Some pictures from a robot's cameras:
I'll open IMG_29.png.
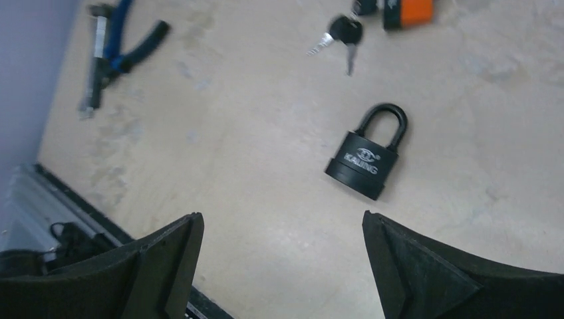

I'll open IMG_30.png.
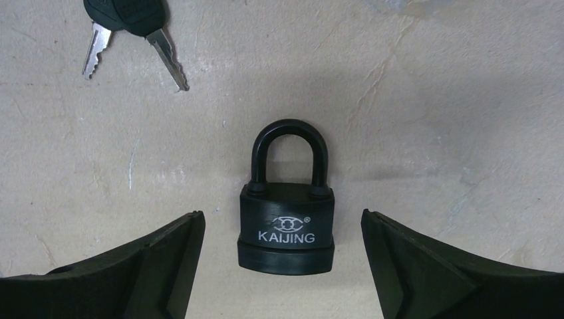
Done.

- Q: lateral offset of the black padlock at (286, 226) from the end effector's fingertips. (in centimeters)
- Right: 0.2 cm
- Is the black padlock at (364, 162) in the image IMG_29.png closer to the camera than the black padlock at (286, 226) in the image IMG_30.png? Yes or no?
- No
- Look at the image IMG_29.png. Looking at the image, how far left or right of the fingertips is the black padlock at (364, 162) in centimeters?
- Right: 7.6 cm
